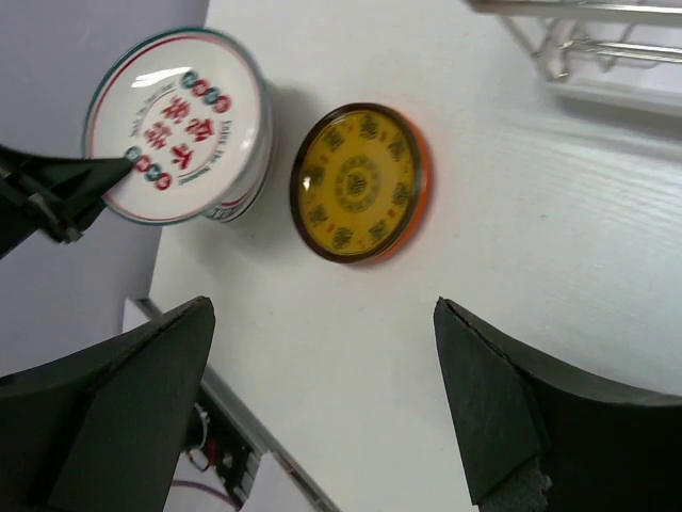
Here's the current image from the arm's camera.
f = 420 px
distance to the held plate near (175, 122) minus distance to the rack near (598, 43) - 15.3 centimeters.
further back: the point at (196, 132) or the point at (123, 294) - The point at (123, 294).
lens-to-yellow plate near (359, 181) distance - 40.2 centimeters.
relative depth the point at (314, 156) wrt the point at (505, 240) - 11.3 centimeters.
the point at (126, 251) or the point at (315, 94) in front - The point at (315, 94).
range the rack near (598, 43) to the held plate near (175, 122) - 35.6 centimeters.
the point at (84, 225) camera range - 39.9 centimeters.
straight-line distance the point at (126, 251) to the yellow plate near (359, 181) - 52.8 centimeters.
